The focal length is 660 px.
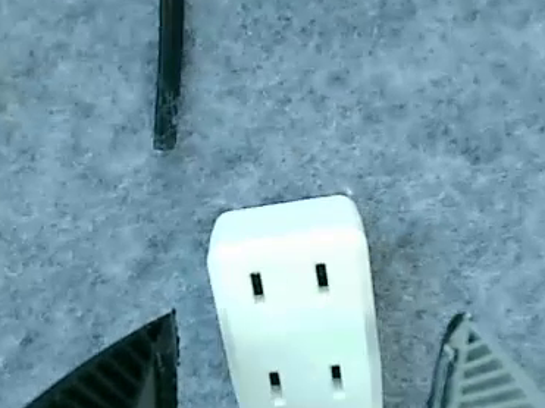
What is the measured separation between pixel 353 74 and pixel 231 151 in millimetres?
28

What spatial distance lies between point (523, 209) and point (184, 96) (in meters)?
0.071

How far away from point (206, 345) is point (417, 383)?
49 millimetres

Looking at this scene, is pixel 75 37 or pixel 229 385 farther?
pixel 229 385

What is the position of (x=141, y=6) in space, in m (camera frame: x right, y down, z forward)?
(-0.025, -0.038, 0.129)

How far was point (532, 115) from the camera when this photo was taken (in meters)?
0.132

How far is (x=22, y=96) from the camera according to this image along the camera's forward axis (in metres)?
0.136

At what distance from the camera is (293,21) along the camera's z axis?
12.9 centimetres

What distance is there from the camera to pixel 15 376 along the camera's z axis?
15.8cm

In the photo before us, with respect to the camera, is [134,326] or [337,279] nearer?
[337,279]

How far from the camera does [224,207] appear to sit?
14.1 centimetres

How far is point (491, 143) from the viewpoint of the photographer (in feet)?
0.439

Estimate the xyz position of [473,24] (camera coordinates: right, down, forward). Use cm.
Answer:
(3.7, -3.3, 12.7)

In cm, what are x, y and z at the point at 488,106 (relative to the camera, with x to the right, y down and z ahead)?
(4.1, -1.8, 13.2)

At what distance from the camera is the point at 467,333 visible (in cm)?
12.3

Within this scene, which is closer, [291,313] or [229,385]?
[291,313]

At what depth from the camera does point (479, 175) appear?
13.6 cm

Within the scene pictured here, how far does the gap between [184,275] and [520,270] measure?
2.79 inches

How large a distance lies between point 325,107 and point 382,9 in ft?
0.067

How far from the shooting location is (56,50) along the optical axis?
0.133m
